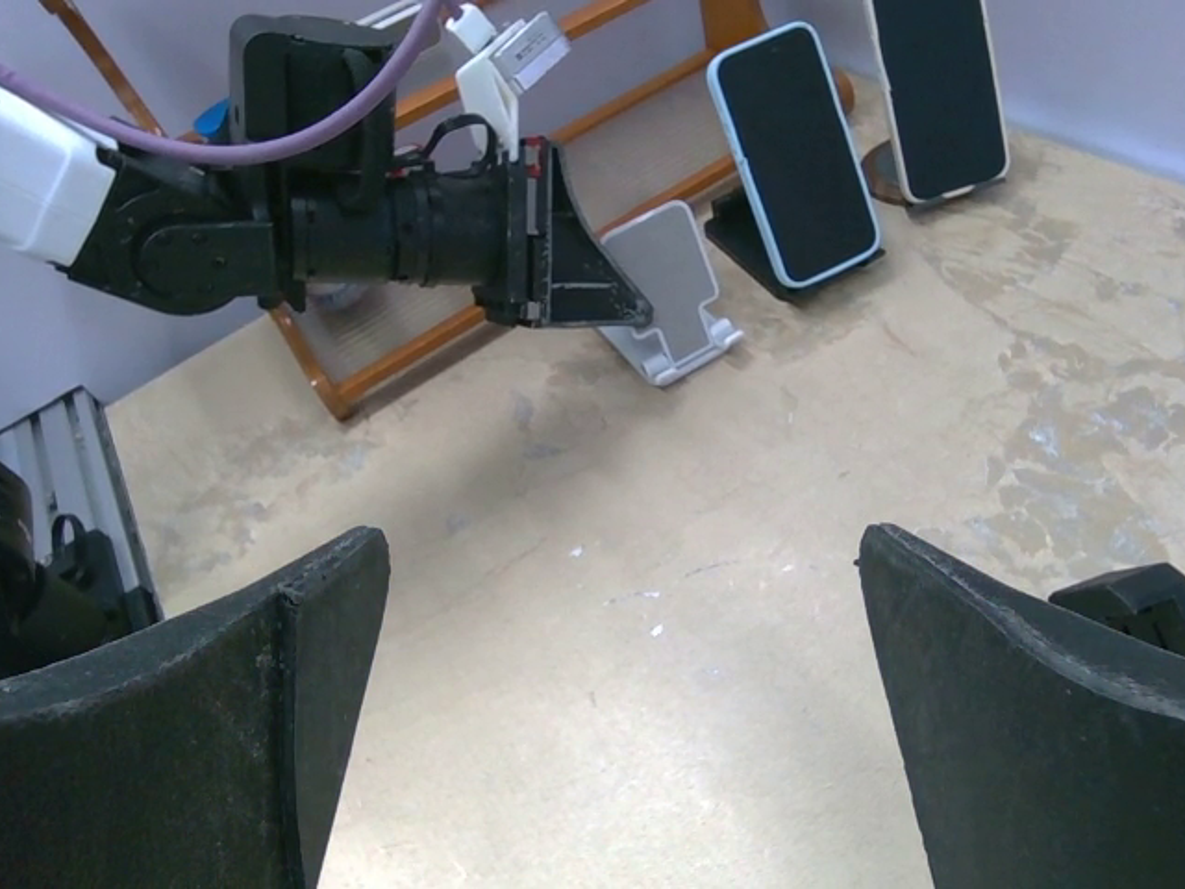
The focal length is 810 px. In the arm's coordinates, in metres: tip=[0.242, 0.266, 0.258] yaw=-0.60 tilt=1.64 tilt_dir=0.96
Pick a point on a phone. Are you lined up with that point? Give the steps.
Phone: at (771, 84)
Where the gripper would land if it went straight down: below the picture
Error right in the picture ≈ 0.062 m
Error up in the picture ≈ 0.408 m
Picture right, in the arm's axes = (cos(yaw), sin(yaw)) = (cos(-0.60), sin(-0.60)) = (0.825, -0.565)
Picture up, in the arm's axes = (-sin(yaw), cos(yaw)) = (0.565, 0.825)
Move = error right · picture right + error up · picture up = 0.062 · (0.825, -0.565) + 0.408 · (0.565, 0.825) = (0.282, 0.302) m
Target = tip + move = (0.242, 0.266) + (0.282, 0.302) = (0.524, 0.568) m
Distance to move = √(0.282² + 0.302²) = 0.413 m
Lined up (within 0.02 m)? 0.413 ≥ 0.02, so no
